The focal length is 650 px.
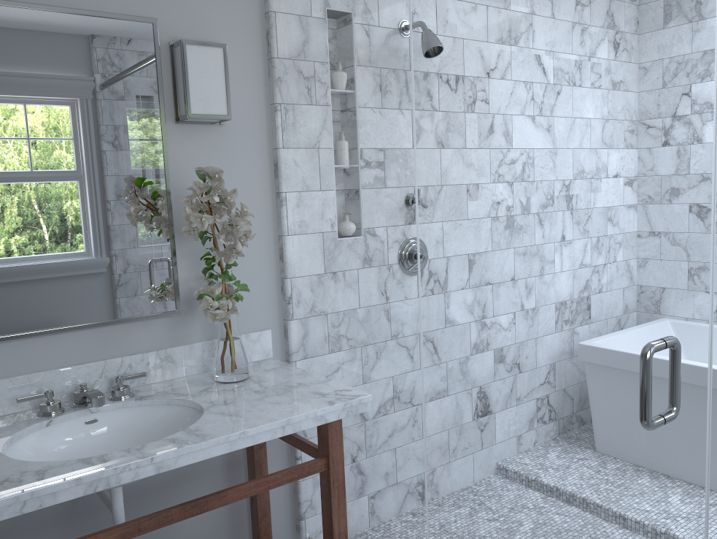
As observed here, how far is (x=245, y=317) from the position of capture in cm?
240

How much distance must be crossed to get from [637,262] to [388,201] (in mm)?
2039

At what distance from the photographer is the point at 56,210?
1.97 metres

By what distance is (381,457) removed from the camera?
4.33 metres

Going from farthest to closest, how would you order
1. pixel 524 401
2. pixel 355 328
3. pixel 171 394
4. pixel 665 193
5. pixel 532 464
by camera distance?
pixel 665 193
pixel 355 328
pixel 524 401
pixel 532 464
pixel 171 394

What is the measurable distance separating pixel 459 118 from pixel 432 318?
1711 mm

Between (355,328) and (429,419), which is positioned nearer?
(429,419)

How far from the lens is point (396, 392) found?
4.39 m

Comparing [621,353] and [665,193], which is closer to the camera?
[621,353]

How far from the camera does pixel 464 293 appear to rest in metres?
4.60

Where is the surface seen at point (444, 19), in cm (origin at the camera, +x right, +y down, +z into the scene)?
(73, -212, 549)

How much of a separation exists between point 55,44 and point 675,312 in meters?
4.46

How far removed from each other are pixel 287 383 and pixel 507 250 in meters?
3.01

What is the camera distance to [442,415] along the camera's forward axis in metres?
4.28

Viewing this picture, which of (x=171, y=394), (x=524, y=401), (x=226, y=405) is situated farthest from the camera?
(x=524, y=401)

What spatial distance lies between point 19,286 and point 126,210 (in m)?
0.39

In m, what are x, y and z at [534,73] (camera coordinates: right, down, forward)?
(1.46, -1.62, 5.37)

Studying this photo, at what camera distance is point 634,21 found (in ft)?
18.7

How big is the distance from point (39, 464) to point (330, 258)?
3.53 m

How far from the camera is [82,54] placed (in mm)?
1980

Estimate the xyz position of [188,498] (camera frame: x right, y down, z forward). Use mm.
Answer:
(-609, 820, 2318)

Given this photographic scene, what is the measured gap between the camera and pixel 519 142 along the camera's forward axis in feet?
16.9

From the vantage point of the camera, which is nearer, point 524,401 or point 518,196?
point 524,401
